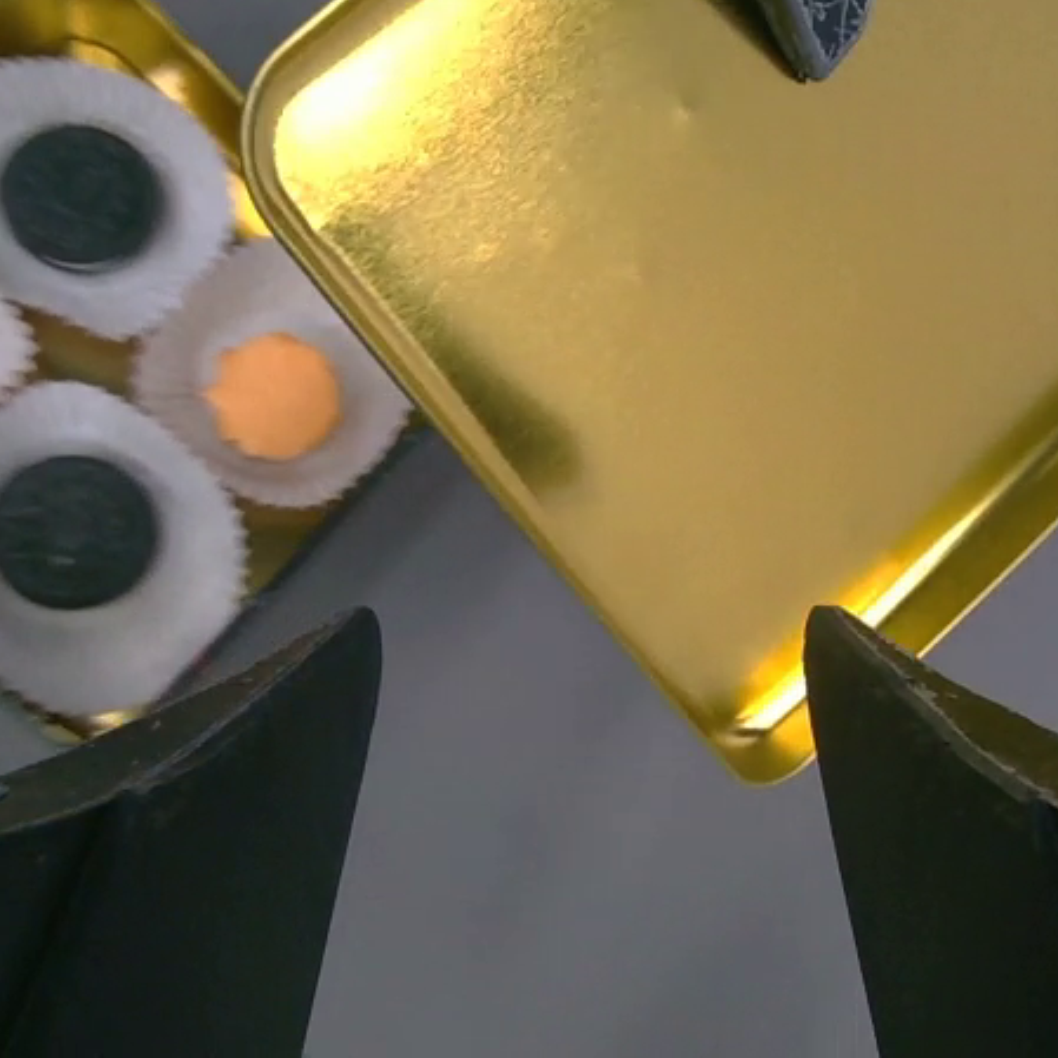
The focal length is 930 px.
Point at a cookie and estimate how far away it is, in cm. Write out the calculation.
Pixel: (272, 394)
Edge pixels: (218, 420), (334, 374)
Size in the image = sqrt((334 - 218)**2 + (420 - 374)**2) = 125 px
Physical size ~ 3.9 cm
Depth = focal length * physical size / size in the image = 930 * 3.9 / 125 = 29.0 cm
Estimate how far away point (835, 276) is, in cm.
18.1
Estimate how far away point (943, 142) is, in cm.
18.2
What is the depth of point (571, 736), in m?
0.34
